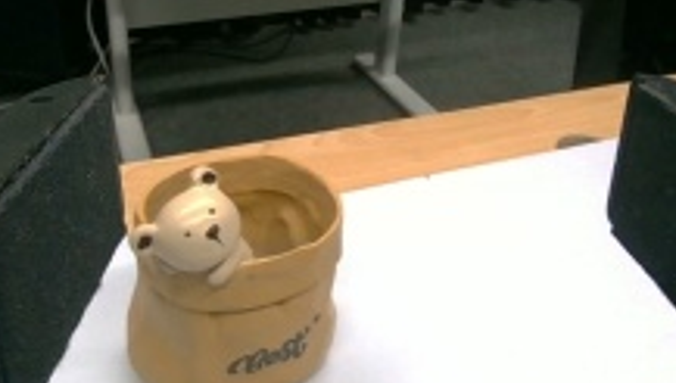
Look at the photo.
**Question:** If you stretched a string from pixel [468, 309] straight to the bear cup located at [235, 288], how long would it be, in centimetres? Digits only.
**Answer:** 14.1

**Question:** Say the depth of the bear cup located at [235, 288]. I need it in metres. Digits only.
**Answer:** 0.229

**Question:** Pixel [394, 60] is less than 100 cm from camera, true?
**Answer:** no

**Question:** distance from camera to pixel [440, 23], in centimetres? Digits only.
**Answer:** 239.6

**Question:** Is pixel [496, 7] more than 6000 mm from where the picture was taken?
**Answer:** no

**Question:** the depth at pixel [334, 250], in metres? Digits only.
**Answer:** 0.252

